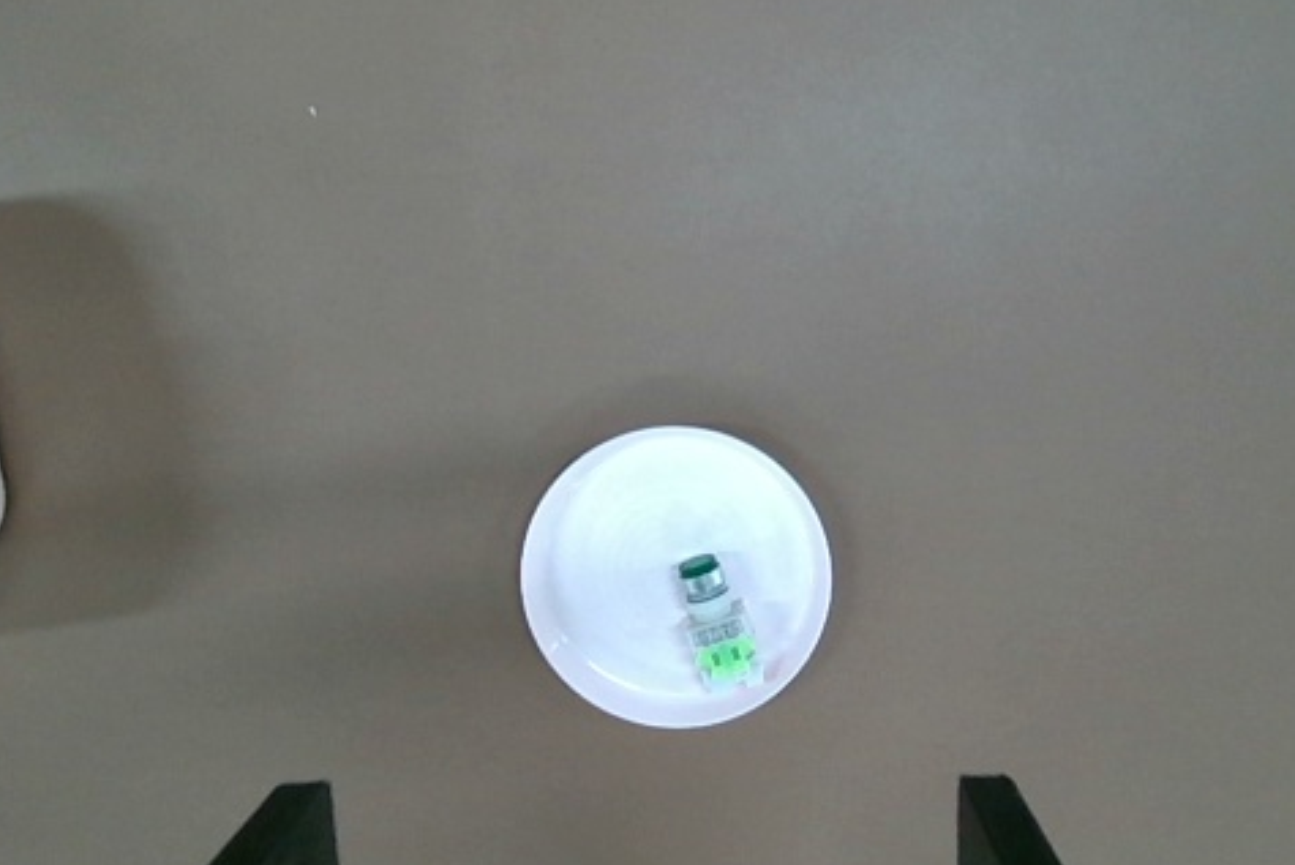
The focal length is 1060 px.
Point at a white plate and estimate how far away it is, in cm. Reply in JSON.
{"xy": [652, 497], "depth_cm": 63.2}
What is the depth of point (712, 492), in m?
0.631
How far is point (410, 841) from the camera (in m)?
0.669
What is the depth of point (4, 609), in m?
0.653
